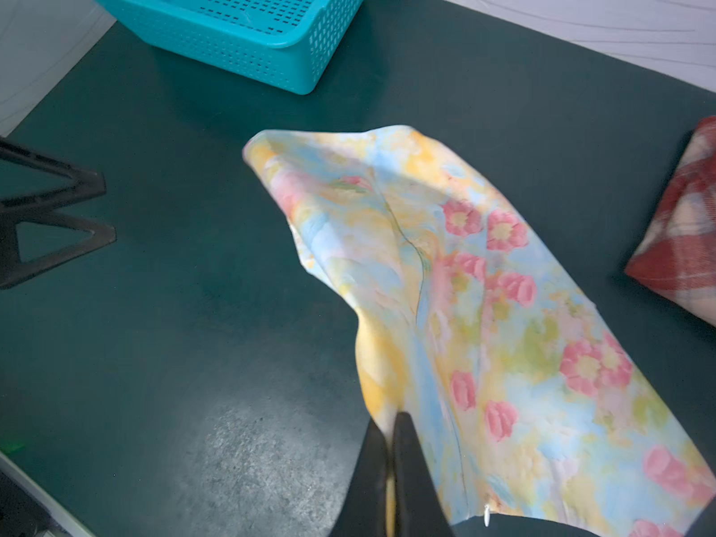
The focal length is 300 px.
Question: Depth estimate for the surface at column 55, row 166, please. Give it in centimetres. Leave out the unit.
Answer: 20.1

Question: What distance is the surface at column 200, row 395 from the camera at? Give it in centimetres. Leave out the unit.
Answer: 33.0

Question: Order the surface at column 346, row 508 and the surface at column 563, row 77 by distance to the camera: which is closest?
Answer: surface at column 346, row 508

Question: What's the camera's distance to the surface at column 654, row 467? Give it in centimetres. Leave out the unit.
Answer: 20.9

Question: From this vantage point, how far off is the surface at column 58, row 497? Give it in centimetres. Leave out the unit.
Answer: 32.4

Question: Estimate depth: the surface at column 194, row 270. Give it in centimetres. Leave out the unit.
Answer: 36.9

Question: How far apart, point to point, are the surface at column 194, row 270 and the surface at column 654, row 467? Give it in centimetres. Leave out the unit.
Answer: 46.1

